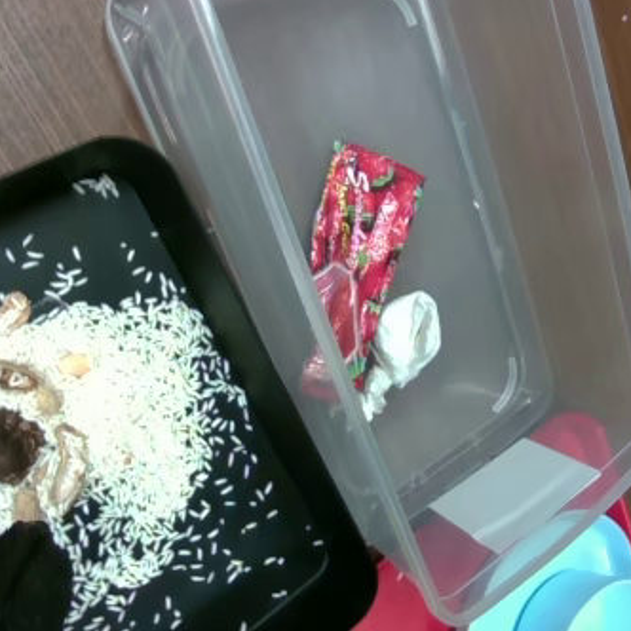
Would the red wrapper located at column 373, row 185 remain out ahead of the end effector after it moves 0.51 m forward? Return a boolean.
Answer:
false
